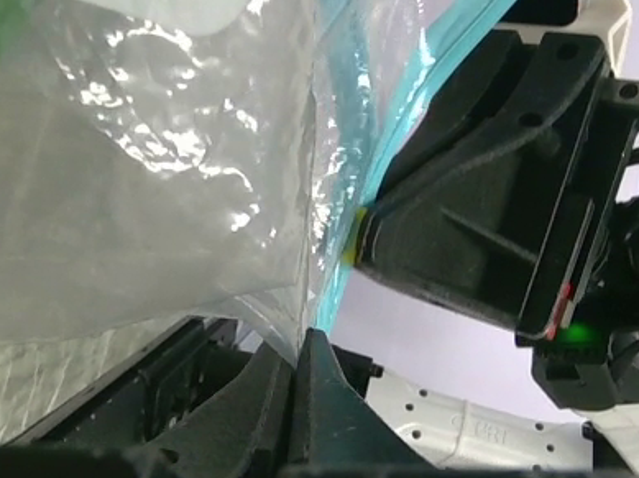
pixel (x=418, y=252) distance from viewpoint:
17.6 centimetres
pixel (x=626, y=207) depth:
27.4 centimetres
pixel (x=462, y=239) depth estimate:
19.6 centimetres
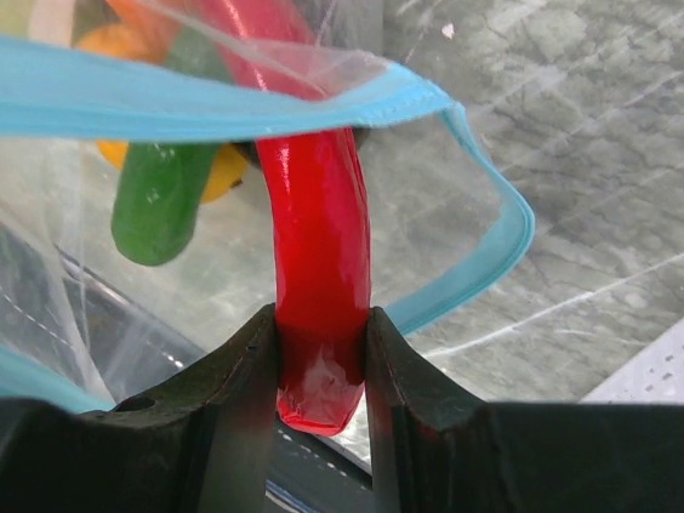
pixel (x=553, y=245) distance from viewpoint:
22.6 centimetres
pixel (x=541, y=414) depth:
3.3 centimetres
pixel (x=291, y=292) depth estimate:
11.8 centimetres
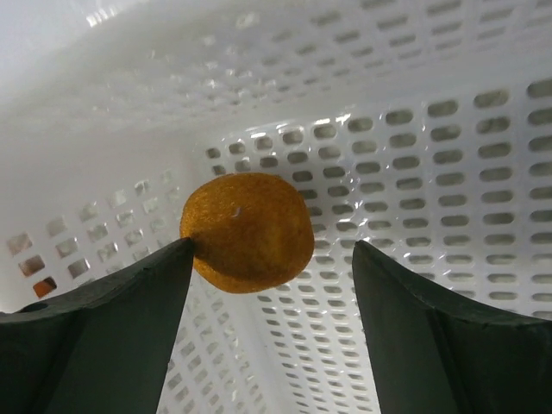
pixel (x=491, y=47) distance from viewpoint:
10.1 centimetres
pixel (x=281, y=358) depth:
23.1 centimetres
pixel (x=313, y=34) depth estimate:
7.1 centimetres
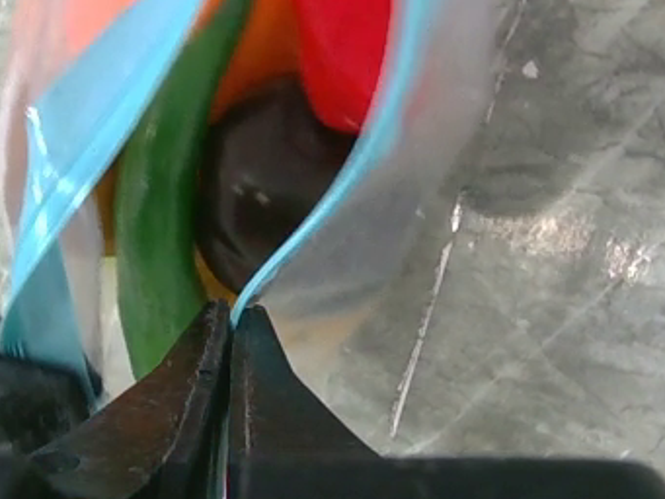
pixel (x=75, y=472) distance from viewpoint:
7.0 centimetres
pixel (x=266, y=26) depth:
20.1 centimetres
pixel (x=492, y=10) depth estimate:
24.9 centimetres
